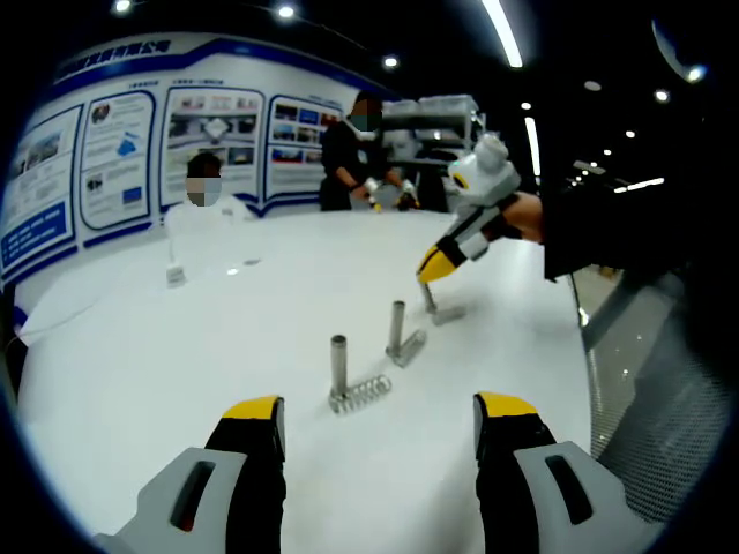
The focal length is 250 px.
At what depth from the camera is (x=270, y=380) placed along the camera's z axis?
0.629ft

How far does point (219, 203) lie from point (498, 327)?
137.5 cm

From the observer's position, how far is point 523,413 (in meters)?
0.08

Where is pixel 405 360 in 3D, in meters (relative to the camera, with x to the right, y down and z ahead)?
(0.030, 0.075, 0.232)

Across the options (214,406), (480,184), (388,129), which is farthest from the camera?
(388,129)

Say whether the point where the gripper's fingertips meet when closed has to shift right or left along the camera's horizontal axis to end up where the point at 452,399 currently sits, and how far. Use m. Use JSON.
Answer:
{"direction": "right", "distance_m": 0.063}

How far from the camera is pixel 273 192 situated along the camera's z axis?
207.0cm

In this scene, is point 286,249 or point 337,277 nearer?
point 337,277

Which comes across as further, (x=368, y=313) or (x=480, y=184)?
(x=368, y=313)

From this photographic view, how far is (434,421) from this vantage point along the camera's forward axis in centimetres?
16.5

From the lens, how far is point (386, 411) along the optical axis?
174 mm

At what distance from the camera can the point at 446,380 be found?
0.21 m

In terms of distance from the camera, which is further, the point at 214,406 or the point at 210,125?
the point at 210,125

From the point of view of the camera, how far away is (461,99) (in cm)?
182.8

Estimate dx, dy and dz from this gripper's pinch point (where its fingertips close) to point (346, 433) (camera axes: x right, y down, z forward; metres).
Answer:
(-0.024, 0.049, 0.037)

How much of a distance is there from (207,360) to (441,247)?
12.11 inches

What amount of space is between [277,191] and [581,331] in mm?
2415

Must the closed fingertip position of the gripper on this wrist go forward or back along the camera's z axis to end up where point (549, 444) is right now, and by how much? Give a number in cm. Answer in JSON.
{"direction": "back", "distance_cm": 6.2}

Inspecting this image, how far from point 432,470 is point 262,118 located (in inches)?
97.20

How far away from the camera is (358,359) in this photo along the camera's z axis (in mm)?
232

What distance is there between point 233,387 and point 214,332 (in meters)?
0.10

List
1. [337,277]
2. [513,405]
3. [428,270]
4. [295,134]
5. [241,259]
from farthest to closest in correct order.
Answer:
[295,134] > [241,259] > [337,277] > [428,270] > [513,405]

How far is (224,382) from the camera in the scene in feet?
0.58

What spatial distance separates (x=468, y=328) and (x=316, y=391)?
0.20 meters

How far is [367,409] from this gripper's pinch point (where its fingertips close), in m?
0.07

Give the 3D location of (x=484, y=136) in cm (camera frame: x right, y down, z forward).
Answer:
(12.8, -17.2, 22.8)

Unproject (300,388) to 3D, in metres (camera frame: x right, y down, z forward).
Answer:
(-0.063, 0.089, 0.189)
